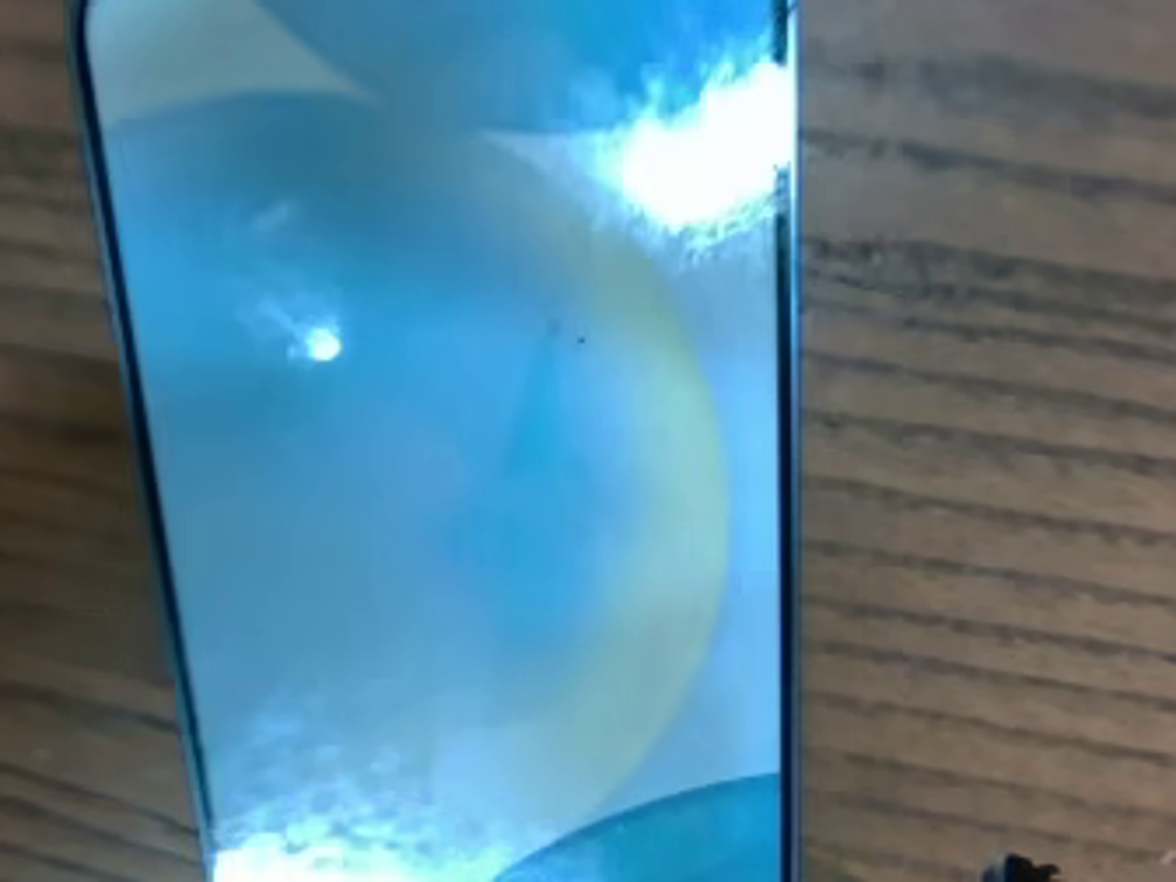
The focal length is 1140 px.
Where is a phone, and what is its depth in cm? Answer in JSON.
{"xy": [442, 117], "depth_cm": 11.8}
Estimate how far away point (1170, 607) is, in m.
0.15
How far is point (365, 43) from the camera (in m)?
0.12
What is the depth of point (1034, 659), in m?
0.15
